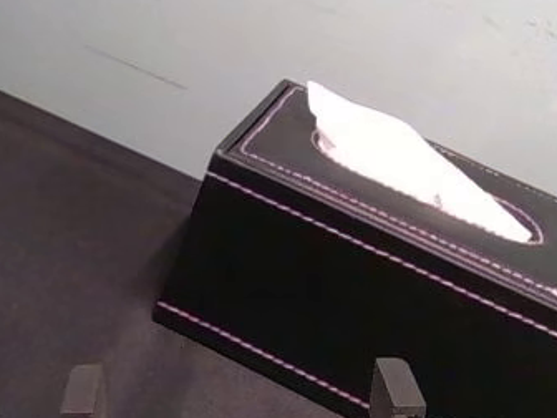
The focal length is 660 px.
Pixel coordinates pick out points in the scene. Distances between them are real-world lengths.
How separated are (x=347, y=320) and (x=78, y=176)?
0.195m

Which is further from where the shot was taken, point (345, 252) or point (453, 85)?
point (453, 85)

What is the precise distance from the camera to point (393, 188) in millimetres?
295

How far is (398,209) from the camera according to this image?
0.279 m

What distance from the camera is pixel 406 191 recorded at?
0.296 m

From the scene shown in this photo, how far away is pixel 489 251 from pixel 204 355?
132 millimetres

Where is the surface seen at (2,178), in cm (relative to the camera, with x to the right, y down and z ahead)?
(-15.7, -1.7, 35.5)

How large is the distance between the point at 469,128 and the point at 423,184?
14.42 inches

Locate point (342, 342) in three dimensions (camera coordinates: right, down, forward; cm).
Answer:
(2.7, 5.8, 28.6)

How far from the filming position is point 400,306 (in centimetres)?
27.2

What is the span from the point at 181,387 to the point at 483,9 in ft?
1.498

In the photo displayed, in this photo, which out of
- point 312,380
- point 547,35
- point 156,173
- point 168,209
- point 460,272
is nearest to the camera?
point 460,272

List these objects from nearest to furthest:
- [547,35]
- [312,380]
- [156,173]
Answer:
1. [312,380]
2. [156,173]
3. [547,35]

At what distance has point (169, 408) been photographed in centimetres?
26.7

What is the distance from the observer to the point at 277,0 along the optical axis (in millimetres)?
629

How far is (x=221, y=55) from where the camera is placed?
66.3cm

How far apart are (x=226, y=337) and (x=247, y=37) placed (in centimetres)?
41.7

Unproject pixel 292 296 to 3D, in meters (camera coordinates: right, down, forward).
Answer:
(0.005, 0.037, 0.283)

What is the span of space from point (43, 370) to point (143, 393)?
42mm

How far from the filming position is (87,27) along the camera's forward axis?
2.245ft

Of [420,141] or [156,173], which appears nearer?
[420,141]

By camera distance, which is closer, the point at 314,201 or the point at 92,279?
the point at 314,201

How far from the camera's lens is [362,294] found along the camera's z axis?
10.79 inches
